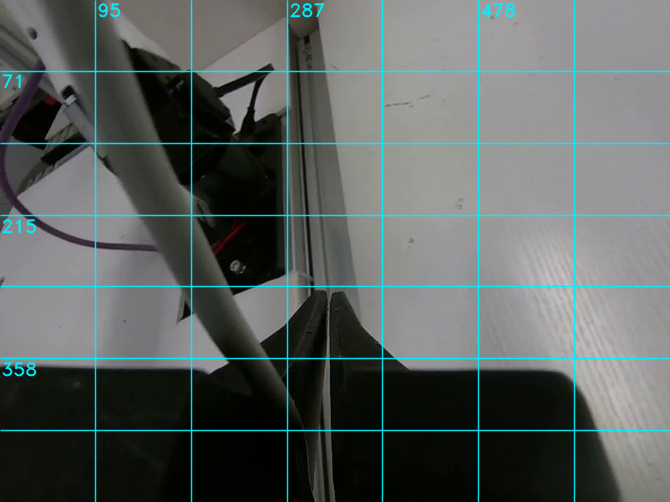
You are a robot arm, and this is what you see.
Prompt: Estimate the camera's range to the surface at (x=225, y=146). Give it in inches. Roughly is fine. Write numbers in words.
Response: Thirteen inches

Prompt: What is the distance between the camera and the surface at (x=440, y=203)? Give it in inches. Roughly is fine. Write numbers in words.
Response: Eleven inches

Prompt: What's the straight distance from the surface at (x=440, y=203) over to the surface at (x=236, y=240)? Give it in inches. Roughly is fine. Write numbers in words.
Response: Seven inches

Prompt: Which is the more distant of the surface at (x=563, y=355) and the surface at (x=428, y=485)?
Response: The surface at (x=563, y=355)

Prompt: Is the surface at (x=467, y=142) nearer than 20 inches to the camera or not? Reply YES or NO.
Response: YES

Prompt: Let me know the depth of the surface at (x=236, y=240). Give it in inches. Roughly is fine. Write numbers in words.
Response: Fourteen inches

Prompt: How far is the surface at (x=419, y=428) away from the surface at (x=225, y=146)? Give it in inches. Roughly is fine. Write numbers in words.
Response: Thirteen inches

